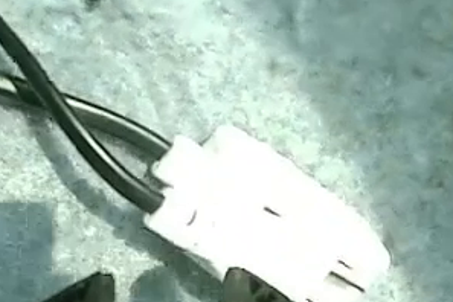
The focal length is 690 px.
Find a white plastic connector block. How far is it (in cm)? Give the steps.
Pixel: (243, 208)
Edges: (164, 156), (362, 294)
Apparent size = sqrt((362 - 164)**2 + (294 - 156)**2) = 241 px
True size ~ 5.9 cm
Depth = focal length * true size / apparent size = 690 * 5.9 / 241 = 16.9 cm
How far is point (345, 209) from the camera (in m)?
0.170
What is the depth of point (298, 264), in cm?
16.2
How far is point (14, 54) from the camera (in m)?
0.153
